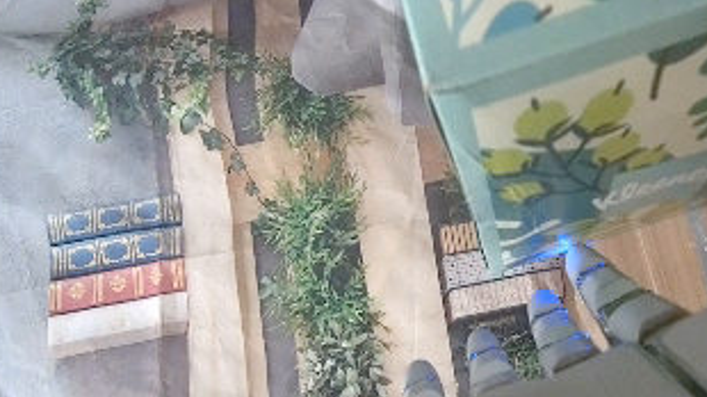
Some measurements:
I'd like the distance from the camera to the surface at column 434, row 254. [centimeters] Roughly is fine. The depth is 52 cm.
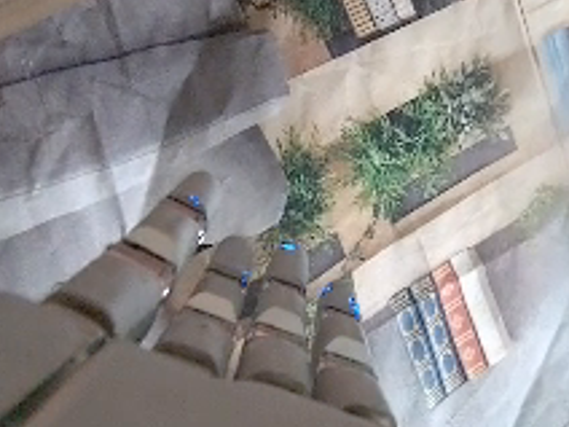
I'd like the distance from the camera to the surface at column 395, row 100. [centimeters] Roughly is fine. The depth is 70 cm.
